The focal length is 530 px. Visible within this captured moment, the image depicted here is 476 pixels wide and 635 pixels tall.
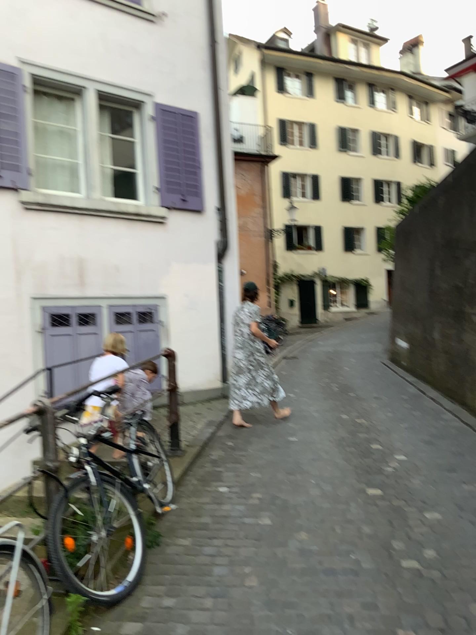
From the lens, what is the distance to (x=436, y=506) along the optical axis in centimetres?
359

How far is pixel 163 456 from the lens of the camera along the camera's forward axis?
394 cm

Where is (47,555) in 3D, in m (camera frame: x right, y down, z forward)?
(-0.87, 1.09, 2.38)

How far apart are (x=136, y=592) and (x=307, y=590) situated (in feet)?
2.84

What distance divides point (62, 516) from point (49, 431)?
0.50 meters

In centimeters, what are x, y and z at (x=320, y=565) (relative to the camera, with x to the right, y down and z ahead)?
(44, 136, 286)

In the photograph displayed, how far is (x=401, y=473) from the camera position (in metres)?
4.17

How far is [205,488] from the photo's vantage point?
13.1ft

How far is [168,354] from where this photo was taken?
189 inches

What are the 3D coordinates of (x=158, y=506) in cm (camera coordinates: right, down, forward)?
(-55, 131, 362)

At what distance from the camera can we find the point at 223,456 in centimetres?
472

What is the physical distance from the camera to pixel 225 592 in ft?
8.66

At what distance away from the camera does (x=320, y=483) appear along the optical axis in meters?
4.03

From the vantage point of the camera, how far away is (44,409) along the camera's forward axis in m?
2.76

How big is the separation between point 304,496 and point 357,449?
1.15m
